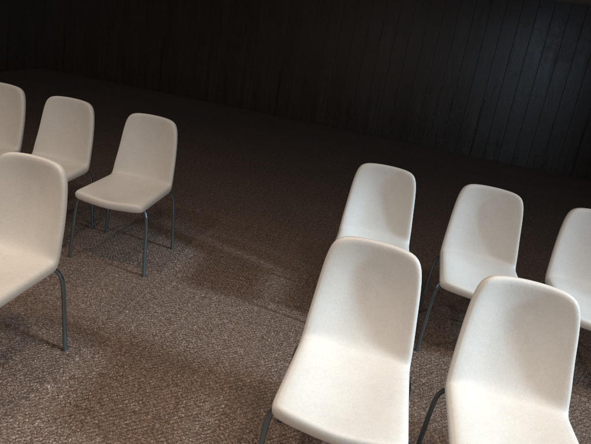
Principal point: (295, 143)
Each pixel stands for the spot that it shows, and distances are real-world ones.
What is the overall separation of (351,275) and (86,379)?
1.29m

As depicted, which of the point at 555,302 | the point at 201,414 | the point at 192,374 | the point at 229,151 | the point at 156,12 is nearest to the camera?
the point at 555,302

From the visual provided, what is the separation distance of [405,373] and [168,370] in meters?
1.14

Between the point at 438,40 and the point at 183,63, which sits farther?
the point at 183,63

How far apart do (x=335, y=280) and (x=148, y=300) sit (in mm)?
1373

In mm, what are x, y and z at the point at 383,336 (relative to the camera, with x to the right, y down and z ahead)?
(348, 762, 2000)

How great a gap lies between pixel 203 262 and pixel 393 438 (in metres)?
2.05

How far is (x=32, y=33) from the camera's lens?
29.3 ft

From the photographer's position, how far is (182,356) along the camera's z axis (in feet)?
8.19

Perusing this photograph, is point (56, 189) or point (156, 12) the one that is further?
point (156, 12)

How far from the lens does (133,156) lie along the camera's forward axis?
11.3 feet

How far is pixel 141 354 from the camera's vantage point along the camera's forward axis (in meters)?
2.46

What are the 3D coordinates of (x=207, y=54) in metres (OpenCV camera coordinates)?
(-1.49, -1.52, 8.57)

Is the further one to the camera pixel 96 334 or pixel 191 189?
pixel 191 189

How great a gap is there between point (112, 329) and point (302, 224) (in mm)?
1982

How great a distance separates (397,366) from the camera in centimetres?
194

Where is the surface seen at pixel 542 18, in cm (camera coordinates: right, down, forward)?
(357, -181, 731)

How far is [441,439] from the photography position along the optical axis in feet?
7.37

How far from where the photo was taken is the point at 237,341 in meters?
2.67

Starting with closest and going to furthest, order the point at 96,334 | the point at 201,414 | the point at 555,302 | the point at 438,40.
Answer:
1. the point at 555,302
2. the point at 201,414
3. the point at 96,334
4. the point at 438,40

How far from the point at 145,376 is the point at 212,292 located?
2.62 ft

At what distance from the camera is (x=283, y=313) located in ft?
9.80

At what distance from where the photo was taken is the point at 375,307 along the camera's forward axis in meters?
2.02
